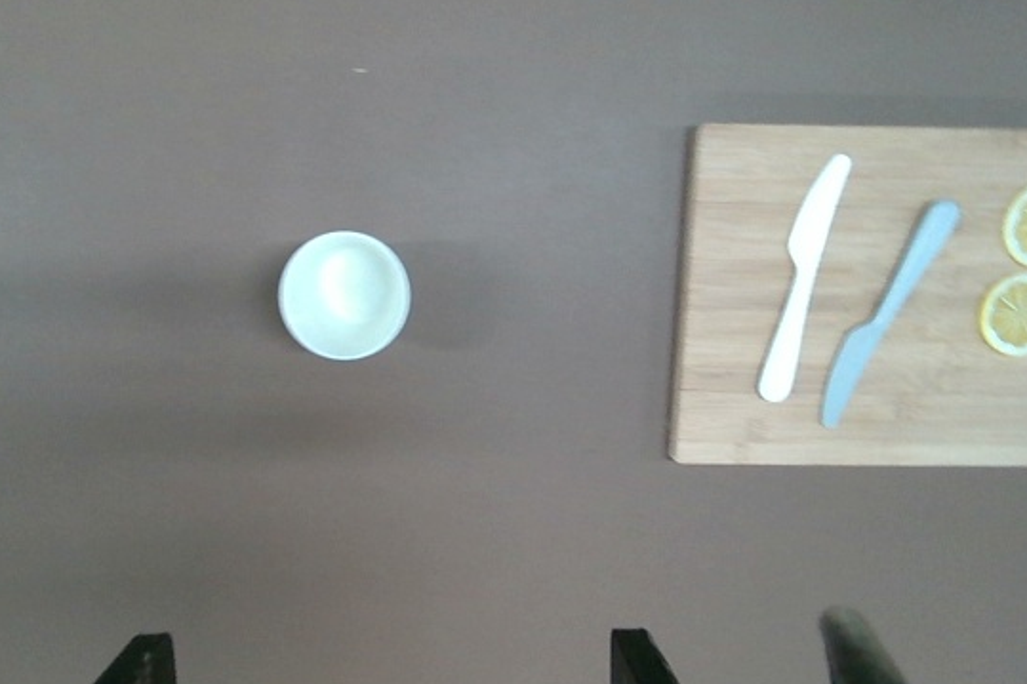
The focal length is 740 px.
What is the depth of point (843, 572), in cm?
56.7
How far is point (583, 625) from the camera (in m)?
0.571
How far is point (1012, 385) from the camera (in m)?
0.535
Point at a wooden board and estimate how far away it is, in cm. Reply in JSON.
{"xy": [938, 399], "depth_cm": 53.6}
